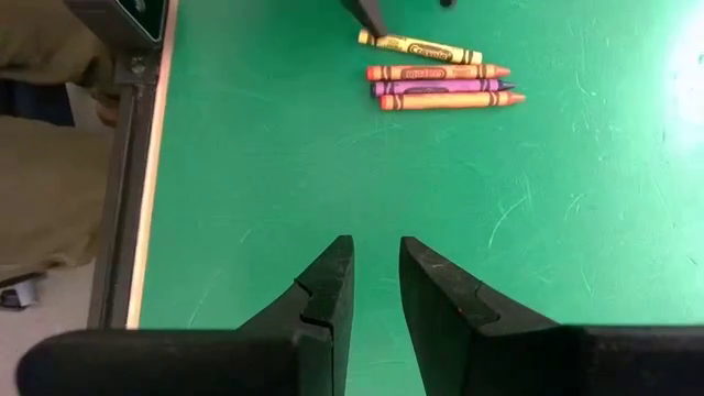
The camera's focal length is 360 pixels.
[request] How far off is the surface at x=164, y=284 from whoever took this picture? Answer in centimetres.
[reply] 19.3 centimetres
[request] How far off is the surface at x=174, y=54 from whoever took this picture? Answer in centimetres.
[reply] 21.7 centimetres
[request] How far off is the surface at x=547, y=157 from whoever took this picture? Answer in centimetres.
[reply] 22.4 centimetres
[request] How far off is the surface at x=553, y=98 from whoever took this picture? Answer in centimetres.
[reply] 23.1 centimetres
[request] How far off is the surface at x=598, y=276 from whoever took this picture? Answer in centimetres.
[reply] 21.3 centimetres
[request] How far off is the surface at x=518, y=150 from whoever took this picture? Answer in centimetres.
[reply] 22.3 centimetres
